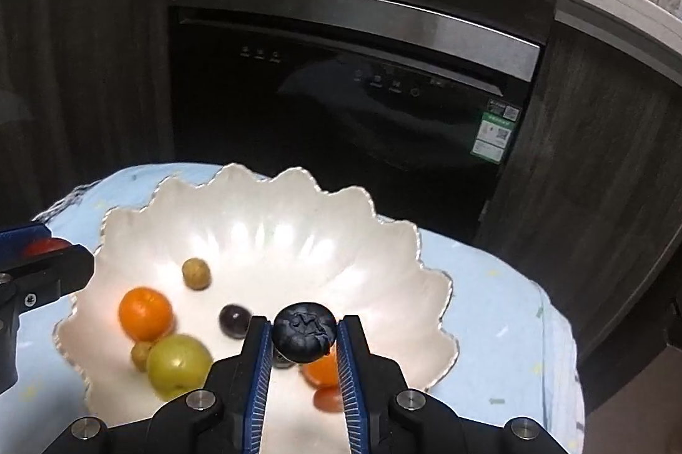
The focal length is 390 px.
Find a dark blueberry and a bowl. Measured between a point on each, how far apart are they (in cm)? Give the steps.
Dark blueberry: at (303, 335), depth: about 11.8 cm
Bowl: at (278, 242), depth: about 36.2 cm
Gap across the image: about 3.0 cm
Depth gap = 36.2 - 11.8 = 24.4 cm
Distance = sqrt(gap across the image^2 + depth gap^2) = sqrt(3.0^2 + 24.4^2) = 24.6 cm
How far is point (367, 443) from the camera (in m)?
0.070
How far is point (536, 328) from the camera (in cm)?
31.0
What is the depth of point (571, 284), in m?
0.513
